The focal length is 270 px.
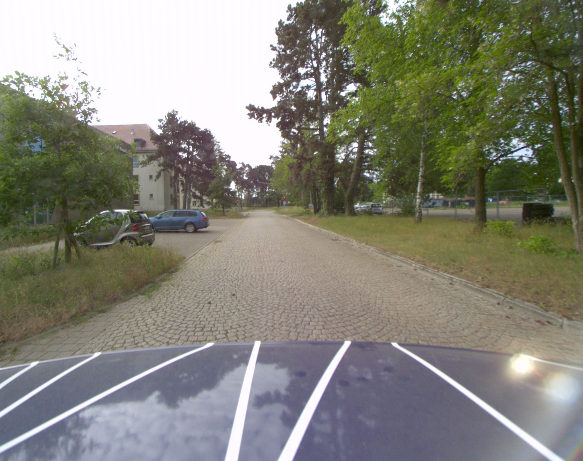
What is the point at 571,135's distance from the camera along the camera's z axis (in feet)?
20.7

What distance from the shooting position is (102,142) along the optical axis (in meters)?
6.47

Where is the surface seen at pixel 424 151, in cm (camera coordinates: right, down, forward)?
(651, -398, 1401)

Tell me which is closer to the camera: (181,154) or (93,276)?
(93,276)

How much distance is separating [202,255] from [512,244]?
9.82m

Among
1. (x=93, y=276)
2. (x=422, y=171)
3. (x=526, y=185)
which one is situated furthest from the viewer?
(x=422, y=171)

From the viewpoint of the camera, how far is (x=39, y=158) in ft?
18.3

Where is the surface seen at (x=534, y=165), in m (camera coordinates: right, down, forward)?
(7.49, -2.07, 9.27)

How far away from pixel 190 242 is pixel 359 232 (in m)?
8.09

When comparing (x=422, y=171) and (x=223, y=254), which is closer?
(x=223, y=254)

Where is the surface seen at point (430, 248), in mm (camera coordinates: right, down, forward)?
(4099, 497, 8747)

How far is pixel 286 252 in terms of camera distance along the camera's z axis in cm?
968

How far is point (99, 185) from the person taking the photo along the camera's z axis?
5.51 meters

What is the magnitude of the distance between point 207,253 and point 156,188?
42.2 m

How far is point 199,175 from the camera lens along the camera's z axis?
43.7m

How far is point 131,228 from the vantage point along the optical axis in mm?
8799

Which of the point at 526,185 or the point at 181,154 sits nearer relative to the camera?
the point at 526,185

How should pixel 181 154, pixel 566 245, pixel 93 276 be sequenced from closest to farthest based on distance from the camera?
pixel 93 276
pixel 566 245
pixel 181 154

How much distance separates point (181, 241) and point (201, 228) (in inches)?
133

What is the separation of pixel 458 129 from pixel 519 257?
3780 mm

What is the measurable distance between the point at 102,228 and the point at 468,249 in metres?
9.93

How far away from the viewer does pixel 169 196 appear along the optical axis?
157 ft

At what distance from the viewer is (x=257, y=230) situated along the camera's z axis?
59.2 ft
